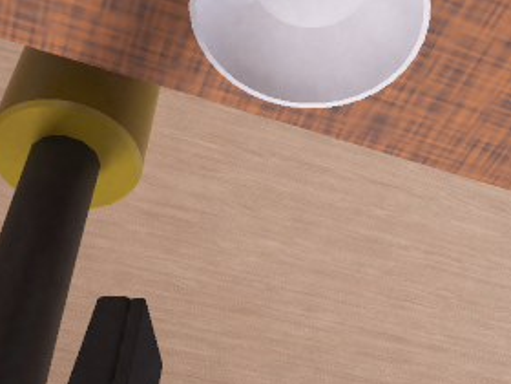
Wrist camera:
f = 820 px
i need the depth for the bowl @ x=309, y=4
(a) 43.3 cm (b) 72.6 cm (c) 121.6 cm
(a) 43.3 cm
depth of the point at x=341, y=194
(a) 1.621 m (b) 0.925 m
(a) 1.621 m
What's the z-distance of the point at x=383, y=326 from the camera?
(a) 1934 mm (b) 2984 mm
(a) 1934 mm
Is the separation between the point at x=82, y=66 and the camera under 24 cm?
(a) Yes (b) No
(b) No
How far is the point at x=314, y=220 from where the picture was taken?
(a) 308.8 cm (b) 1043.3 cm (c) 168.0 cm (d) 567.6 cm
(c) 168.0 cm
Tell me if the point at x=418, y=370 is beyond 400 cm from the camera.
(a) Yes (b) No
(b) No
